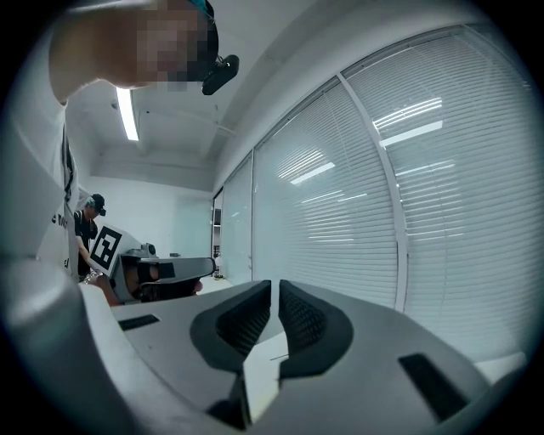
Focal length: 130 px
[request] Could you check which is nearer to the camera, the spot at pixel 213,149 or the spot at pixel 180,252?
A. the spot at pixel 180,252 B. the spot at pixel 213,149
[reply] A
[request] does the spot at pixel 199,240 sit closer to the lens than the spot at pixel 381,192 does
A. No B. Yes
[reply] A
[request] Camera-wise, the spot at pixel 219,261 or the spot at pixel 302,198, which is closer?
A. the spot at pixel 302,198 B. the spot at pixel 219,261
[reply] A
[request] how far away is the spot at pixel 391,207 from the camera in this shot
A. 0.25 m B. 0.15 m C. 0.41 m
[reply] C
